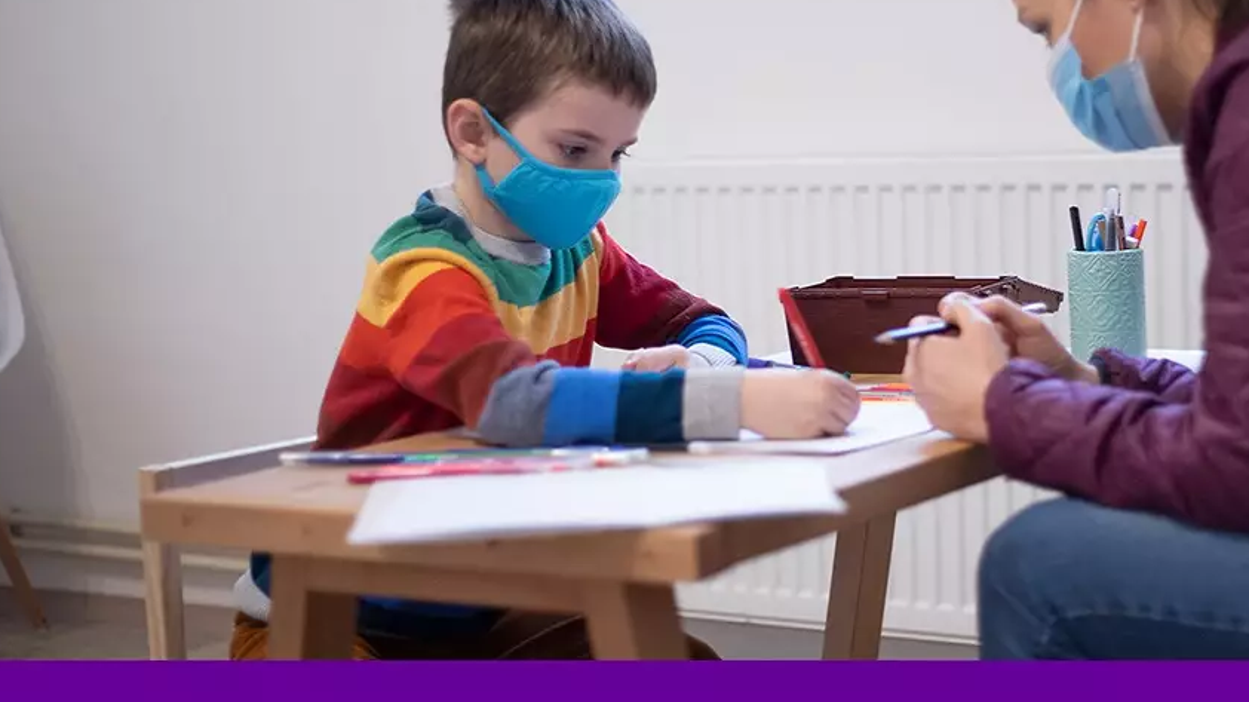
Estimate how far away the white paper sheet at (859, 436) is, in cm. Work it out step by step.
Edge pixels: (692, 453), (912, 401)
Real size ≈ 13.9 cm
Size in the image = √((912 - 692)² + (453 - 401)²) = 226 px
Focal length ≈ 1600 px
Depth = focal length · real size / size in the image = 1600 · 13.9 / 226 = 98.4 cm
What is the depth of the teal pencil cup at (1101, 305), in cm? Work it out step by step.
Edge pixels: (1086, 251), (1086, 361)
Real size ≈ 9.2 cm
Size in the image = 361 - 251 = 110 px
Depth = focal length · real size / size in the image = 1600 · 9.2 / 110 = 133.8 cm
